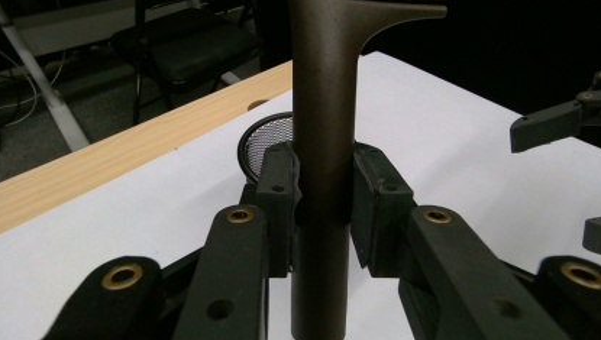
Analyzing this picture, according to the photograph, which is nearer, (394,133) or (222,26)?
(394,133)

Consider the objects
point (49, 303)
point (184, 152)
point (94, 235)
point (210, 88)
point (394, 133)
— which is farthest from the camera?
point (210, 88)

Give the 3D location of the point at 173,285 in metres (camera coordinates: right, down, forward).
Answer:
(-0.027, 0.025, 0.067)

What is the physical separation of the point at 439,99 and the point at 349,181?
432 millimetres

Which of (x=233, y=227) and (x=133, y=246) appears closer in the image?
(x=233, y=227)

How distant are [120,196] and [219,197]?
0.100 metres

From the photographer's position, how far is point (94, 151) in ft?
1.277

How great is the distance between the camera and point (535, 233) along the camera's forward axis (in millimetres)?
309

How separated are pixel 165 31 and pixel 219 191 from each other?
956 mm

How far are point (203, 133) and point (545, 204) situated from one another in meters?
0.412

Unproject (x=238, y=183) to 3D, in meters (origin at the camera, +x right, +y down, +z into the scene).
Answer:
(-0.066, 0.014, 0.336)

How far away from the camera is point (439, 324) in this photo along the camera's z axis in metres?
0.058

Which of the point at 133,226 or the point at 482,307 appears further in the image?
the point at 133,226

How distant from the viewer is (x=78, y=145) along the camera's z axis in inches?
48.08

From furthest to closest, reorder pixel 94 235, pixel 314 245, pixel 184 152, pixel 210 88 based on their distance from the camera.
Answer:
1. pixel 210 88
2. pixel 184 152
3. pixel 94 235
4. pixel 314 245

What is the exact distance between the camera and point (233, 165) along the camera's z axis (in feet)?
1.159

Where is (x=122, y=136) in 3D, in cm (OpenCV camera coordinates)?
(-23.3, -4.4, 40.9)

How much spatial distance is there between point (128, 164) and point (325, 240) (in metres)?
0.360

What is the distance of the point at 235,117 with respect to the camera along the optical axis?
41.0 centimetres

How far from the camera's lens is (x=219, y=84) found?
5.033ft

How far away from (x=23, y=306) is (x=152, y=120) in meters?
0.259

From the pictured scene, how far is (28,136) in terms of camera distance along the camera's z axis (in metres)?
1.296

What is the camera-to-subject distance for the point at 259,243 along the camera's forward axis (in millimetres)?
63
